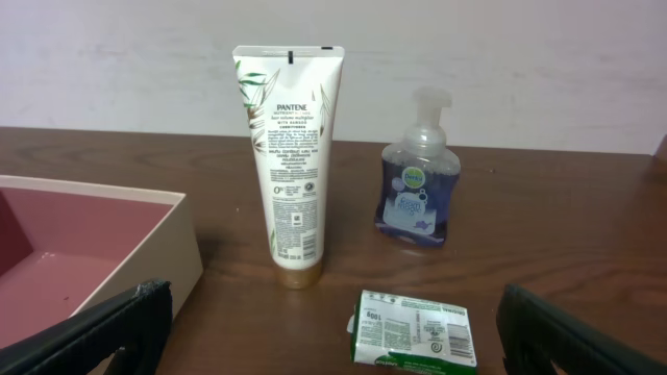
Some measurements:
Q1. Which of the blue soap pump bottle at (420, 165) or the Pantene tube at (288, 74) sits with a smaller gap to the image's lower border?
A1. The blue soap pump bottle.

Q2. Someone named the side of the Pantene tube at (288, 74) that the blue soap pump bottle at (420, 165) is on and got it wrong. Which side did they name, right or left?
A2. Left.

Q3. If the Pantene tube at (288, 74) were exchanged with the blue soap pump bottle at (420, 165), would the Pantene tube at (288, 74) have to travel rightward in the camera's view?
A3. Yes.

